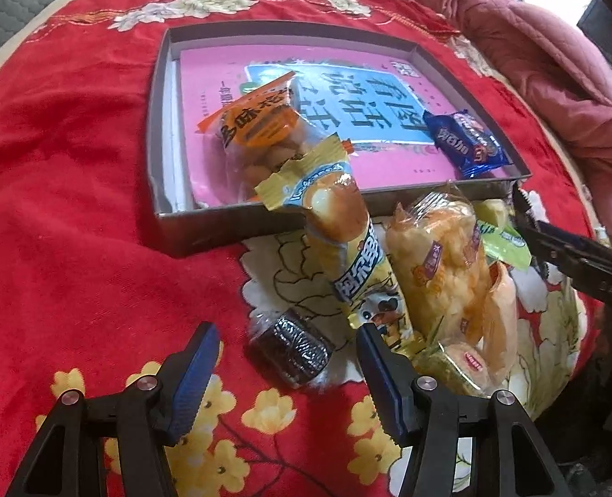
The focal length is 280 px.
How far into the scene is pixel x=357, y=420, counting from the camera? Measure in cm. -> Maybe 11.2 cm.
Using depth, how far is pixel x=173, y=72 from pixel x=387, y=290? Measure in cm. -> I get 23.4 cm.
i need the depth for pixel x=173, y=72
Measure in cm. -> 18.6 cm.
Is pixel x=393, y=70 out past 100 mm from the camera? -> yes
